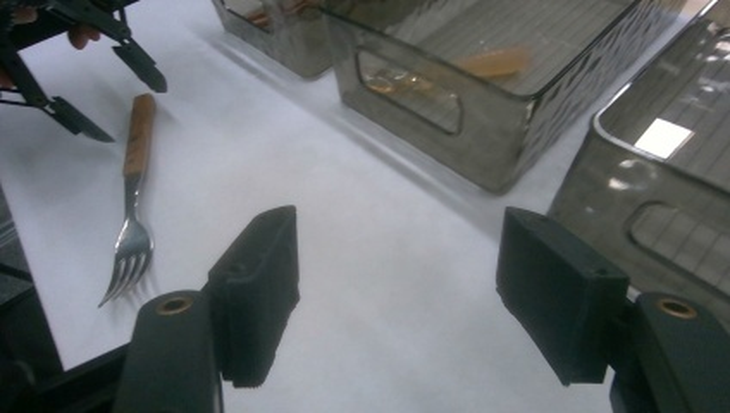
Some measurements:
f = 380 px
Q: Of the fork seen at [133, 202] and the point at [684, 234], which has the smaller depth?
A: the point at [684, 234]
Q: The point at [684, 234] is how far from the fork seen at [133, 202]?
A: about 305 millimetres
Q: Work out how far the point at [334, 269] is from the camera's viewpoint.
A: about 215 millimetres
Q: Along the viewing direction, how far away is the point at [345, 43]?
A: about 239 millimetres
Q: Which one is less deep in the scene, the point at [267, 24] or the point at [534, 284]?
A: the point at [534, 284]
